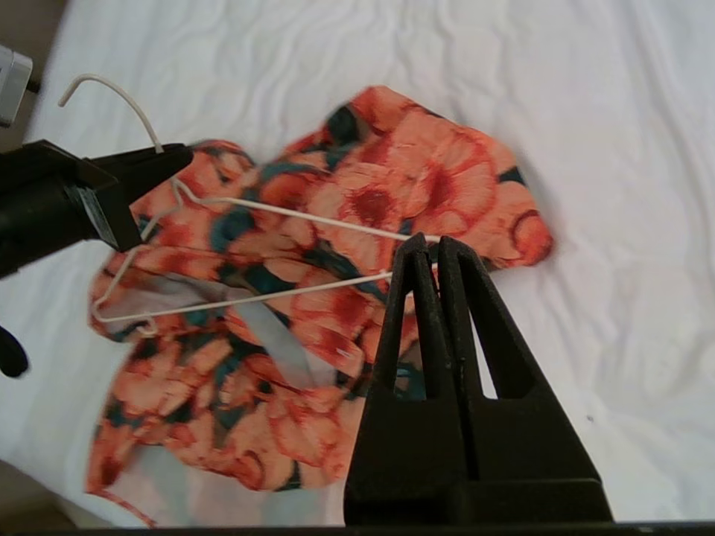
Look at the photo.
Tell me how far into the scene the point at (x=571, y=264) sits, measured from the camera. Measure in millimetres. Format: JSON -> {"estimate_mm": 396}
Find the shirt. Give the pixel, then the depth in millimetres. Format: JSON -> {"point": [398, 172], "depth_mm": 426}
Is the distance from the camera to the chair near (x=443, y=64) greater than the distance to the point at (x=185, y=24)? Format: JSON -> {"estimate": null}
What is the depth value of the point at (x=410, y=63)? Measure in millimetres. Format: JSON -> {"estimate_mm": 494}
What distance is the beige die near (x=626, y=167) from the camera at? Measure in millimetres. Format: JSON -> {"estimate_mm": null}
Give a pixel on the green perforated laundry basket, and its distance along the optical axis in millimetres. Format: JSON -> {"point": null, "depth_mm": null}
